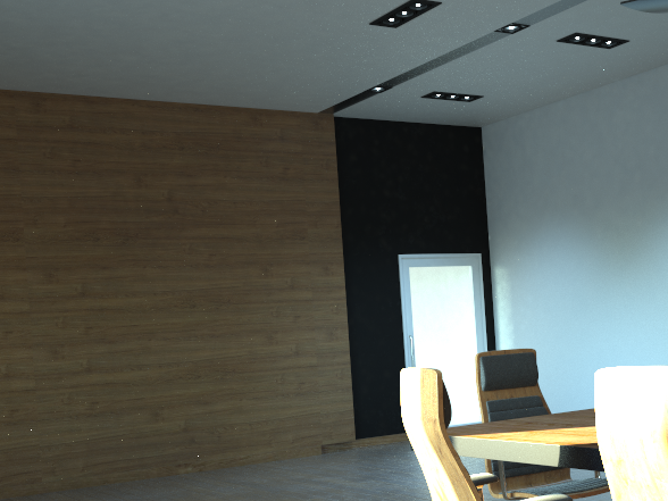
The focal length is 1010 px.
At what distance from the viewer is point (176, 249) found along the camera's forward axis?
10265mm

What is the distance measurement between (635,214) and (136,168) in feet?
16.5

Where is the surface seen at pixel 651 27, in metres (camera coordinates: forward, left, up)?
(8.63, -2.72, 1.90)

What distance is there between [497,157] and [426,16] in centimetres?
437

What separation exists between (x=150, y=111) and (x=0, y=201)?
1.72 meters

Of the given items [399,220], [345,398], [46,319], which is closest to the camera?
[46,319]

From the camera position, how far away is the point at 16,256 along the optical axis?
374 inches

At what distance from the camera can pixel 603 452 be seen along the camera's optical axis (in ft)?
8.54

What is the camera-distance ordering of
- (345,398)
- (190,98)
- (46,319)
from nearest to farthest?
(46,319) < (190,98) < (345,398)

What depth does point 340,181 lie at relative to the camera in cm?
1139

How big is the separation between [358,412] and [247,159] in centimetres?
302

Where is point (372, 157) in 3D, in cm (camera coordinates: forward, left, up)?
(1163, -44, 106)

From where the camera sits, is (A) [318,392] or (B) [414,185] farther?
(B) [414,185]

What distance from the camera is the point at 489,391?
5240 millimetres

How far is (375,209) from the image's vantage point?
38.0 feet

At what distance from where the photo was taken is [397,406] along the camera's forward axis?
11.4 meters

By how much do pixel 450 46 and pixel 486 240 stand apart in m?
3.89

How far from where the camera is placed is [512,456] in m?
3.83

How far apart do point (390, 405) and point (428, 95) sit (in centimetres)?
347

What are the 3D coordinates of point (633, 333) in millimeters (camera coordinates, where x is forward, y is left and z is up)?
(10223, -3107, -852)

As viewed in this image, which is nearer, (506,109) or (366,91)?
(366,91)

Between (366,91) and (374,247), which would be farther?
(374,247)

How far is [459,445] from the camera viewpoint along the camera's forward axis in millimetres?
4138
